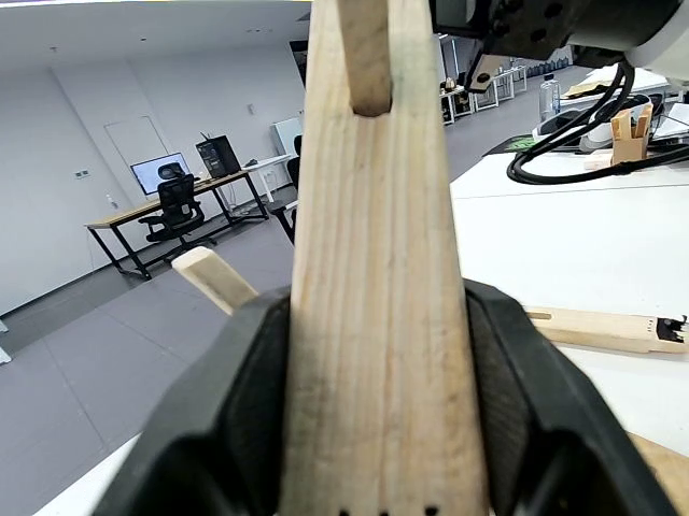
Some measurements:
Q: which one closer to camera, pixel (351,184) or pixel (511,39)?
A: pixel (351,184)
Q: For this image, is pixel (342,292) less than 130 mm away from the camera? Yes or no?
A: Yes
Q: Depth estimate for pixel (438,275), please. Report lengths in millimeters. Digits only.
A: 78
